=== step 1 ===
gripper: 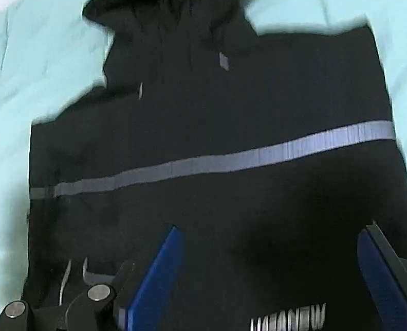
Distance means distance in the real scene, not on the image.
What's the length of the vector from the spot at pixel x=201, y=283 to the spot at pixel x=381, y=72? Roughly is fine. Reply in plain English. Somewhere around 28 cm.
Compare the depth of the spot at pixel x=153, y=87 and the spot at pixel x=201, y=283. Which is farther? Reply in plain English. The farther one is the spot at pixel x=153, y=87.
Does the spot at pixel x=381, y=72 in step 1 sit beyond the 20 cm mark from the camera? Yes
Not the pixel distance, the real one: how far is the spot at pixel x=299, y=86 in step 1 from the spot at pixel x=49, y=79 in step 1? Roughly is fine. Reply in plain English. They're about 44 cm apart.
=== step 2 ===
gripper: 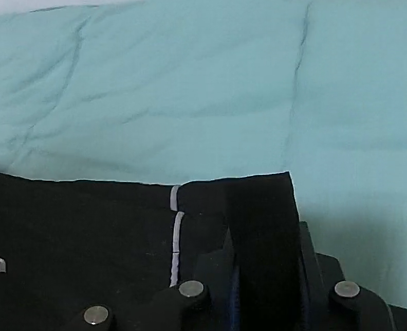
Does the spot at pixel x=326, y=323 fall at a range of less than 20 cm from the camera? Yes
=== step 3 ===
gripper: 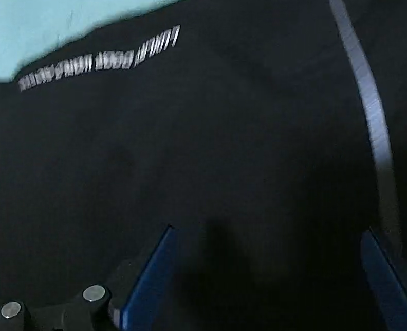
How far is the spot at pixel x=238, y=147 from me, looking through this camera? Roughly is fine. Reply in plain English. The camera is 18 cm from the spot at pixel x=238, y=147.
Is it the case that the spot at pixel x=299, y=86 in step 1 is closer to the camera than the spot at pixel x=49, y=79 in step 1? Yes
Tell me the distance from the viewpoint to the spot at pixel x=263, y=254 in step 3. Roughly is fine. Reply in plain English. That's 16 cm.
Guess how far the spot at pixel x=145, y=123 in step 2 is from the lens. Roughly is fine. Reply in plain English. About 35 cm from the camera.
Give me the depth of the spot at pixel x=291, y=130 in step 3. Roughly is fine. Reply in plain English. About 17 cm.
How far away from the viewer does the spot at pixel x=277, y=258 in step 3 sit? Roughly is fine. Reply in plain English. Its depth is about 16 cm.
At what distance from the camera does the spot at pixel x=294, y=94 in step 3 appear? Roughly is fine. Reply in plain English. 18 cm, roughly.
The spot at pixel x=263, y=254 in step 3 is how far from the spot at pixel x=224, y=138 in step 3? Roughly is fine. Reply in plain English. That's roughly 7 cm.
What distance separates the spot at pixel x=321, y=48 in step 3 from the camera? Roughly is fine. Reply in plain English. Close to 18 cm.
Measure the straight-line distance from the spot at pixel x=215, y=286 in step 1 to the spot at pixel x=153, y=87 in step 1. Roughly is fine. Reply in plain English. Somewhere around 26 cm.
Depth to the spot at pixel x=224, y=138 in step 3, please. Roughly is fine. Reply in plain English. Roughly 19 cm.
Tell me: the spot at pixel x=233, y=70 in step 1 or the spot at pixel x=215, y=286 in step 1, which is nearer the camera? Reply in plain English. The spot at pixel x=215, y=286 in step 1 is the nearer one.
